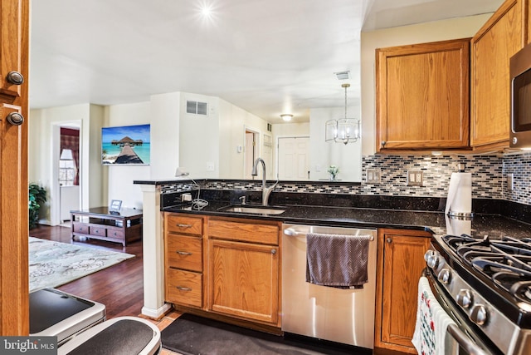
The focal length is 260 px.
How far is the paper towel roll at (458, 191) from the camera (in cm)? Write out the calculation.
Opposite edges: (460, 172), (457, 216)
True size ≈ 30.6 cm
Size in pixels = sqrt((460 - 457)^2 + (216 - 172)^2) = 44 px
Depth = focal length * true size / size in pixels = 260 * 30.6 / 44 = 180.8 cm
